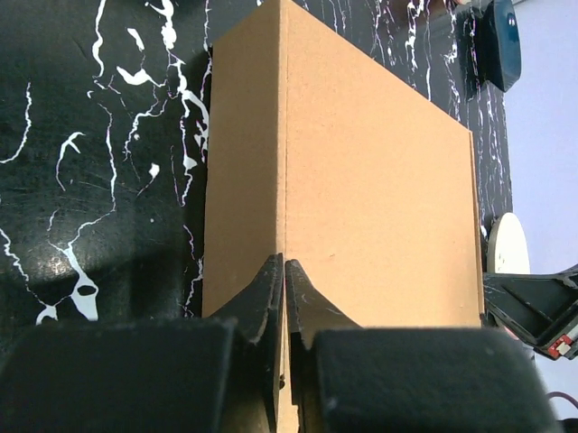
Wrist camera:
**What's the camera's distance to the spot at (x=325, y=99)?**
186 mm

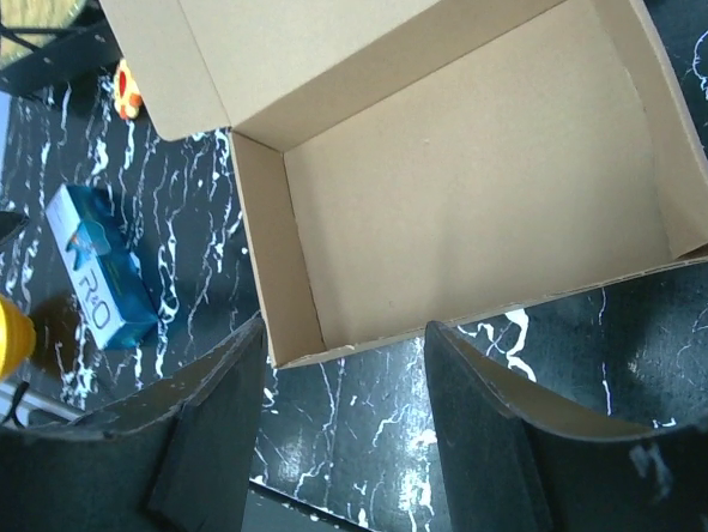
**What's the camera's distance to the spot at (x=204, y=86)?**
344 mm

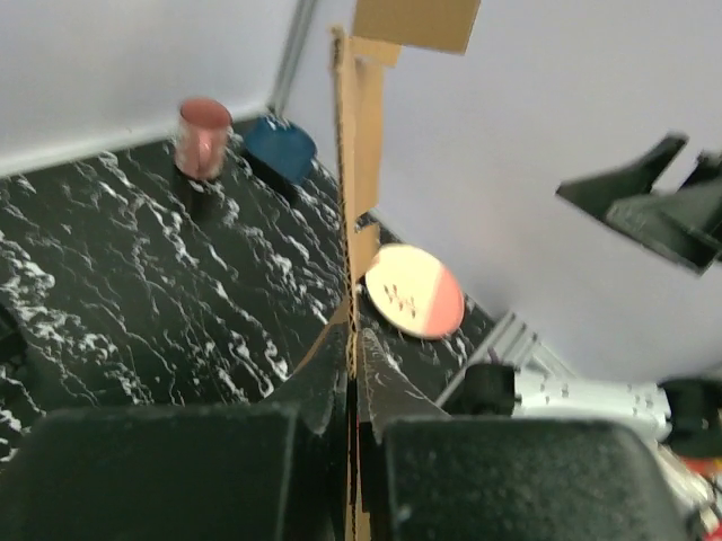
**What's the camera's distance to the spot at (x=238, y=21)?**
813 mm

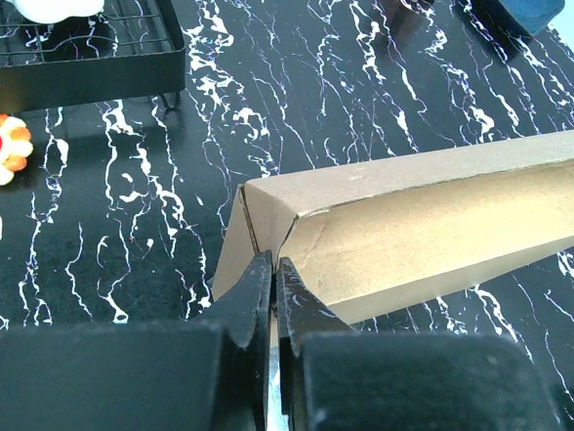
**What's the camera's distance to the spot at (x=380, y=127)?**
448 mm

